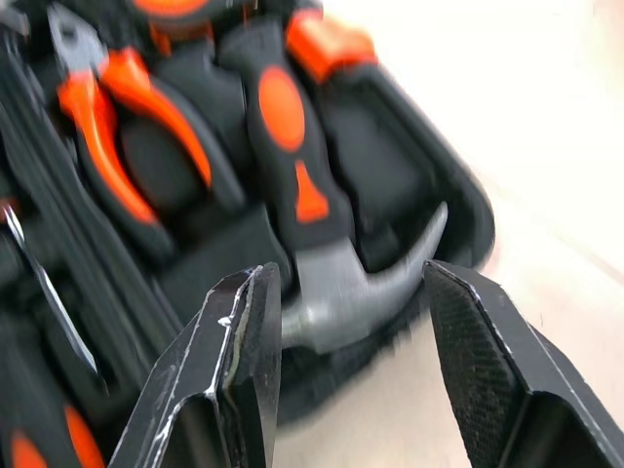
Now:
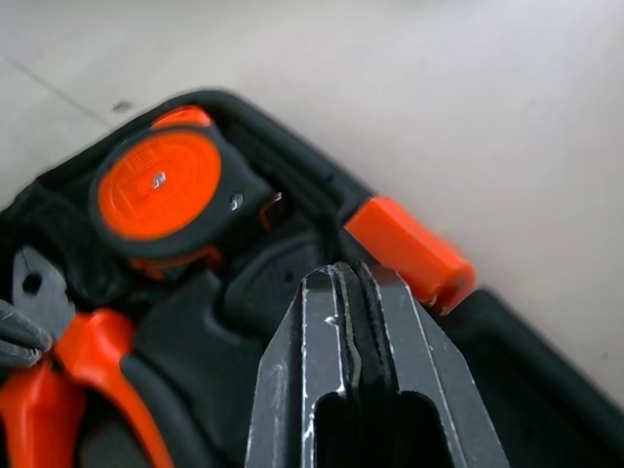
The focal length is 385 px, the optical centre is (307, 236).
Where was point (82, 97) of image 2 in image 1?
out of view
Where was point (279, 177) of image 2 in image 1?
out of view
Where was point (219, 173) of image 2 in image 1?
out of view
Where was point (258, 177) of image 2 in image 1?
out of view
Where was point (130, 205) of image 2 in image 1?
out of view
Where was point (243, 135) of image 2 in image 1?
out of view
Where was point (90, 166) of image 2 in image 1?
out of view
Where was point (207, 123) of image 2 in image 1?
out of view
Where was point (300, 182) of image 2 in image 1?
out of view
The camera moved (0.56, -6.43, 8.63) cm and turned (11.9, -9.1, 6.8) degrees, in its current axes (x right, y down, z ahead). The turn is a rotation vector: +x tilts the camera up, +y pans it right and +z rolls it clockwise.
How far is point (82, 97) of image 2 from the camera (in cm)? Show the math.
Match in image 1: out of view, so can't triangulate
Estimated depth ~ 24.1 cm
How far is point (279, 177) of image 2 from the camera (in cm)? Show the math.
Match in image 1: out of view, so can't triangulate
Estimated depth ~ 13.8 cm
